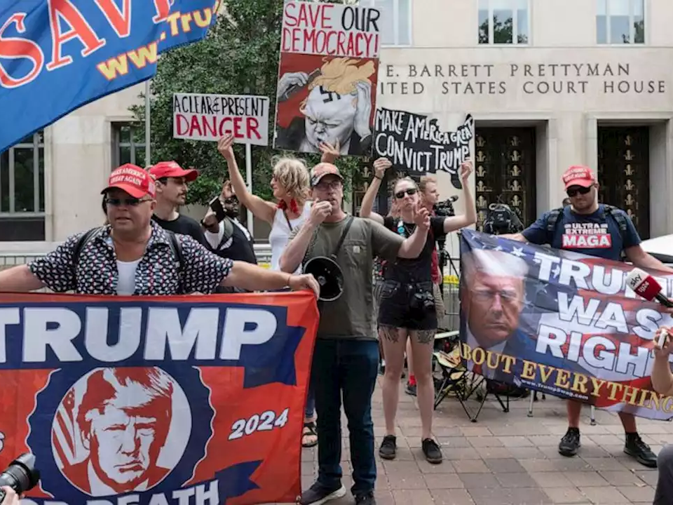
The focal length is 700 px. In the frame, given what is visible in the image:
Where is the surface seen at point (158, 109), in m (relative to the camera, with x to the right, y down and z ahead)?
(-4.12, -3.32, 16.15)

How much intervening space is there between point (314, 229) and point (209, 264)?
0.67 meters

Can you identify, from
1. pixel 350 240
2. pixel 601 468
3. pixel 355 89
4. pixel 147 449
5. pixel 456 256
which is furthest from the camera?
pixel 456 256

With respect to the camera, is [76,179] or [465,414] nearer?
[465,414]

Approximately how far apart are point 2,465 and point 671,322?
14.7 ft

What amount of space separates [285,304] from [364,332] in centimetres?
77

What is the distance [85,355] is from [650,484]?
12.0ft

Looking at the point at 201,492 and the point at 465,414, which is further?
the point at 465,414

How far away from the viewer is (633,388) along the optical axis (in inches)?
201

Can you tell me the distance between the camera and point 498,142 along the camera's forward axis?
22.4 m

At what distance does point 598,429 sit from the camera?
583cm

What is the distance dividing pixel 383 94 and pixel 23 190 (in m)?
11.4

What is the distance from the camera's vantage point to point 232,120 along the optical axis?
6501 millimetres

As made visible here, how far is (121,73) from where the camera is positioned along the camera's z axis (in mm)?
4346

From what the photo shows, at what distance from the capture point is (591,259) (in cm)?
527

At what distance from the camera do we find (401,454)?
17.0ft

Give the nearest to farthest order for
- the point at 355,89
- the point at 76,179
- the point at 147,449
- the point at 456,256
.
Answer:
the point at 147,449 < the point at 355,89 < the point at 456,256 < the point at 76,179

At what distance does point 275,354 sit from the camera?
3.39 meters

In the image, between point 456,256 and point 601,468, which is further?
point 456,256

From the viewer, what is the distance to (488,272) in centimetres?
549

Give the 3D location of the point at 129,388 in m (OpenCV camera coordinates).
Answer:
(-0.94, 0.62, 3.18)

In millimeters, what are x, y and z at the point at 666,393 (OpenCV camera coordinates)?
(1586, 676, 3418)

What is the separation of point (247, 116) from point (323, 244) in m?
2.85
